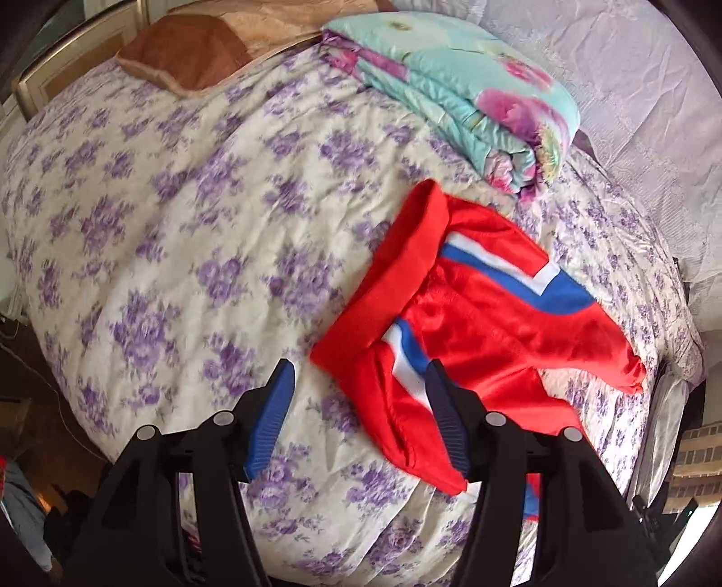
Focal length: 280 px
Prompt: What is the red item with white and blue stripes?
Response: It is a piece of clothing that looks like a jacket.

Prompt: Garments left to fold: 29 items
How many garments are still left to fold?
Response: 29 items

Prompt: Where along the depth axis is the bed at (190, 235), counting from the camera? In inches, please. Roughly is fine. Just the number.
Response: 9

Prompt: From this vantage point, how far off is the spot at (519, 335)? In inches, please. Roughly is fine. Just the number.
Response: 11

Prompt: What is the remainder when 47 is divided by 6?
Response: The remainder is 5.

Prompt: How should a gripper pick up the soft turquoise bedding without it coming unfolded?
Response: Grip all the folded layers together and lift slowly.

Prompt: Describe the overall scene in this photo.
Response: A bed covered with a white and purple floral sheet fills most of the view. A red garment lies on it, with a folded turquoise quilt and a brown and tan pillow farther back. Two dark gripper jaws reach in from the bottom edge.

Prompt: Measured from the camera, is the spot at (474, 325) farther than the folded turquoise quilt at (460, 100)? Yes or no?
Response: No.

